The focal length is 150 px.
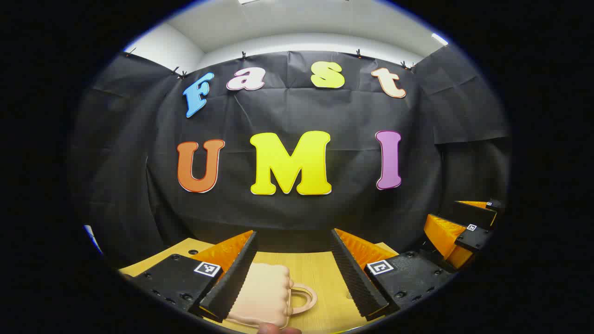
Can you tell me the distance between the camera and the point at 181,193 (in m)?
0.56

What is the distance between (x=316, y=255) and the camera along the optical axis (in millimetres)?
548

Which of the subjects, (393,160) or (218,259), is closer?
(218,259)

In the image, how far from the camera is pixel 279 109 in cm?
59.2

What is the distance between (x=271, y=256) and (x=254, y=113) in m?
0.72

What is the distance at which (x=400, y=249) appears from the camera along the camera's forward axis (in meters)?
0.54

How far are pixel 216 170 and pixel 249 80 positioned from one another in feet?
1.78

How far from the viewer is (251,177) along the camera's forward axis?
1.877 feet

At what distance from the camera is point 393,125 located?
1.895ft

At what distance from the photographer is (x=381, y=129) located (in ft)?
1.90

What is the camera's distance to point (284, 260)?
1.673 feet

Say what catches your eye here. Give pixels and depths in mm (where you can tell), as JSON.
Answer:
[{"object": "closed suitcase", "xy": [262, 295]}, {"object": "bench", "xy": [320, 268], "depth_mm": 444}]

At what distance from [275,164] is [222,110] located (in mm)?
407

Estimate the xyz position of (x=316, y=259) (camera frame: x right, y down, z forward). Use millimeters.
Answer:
(85, 441, 514)

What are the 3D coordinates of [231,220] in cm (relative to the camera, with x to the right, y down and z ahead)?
(-28.1, 25.4, 55.6)

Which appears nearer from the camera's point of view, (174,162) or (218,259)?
(218,259)

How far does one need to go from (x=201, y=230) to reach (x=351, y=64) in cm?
132.8
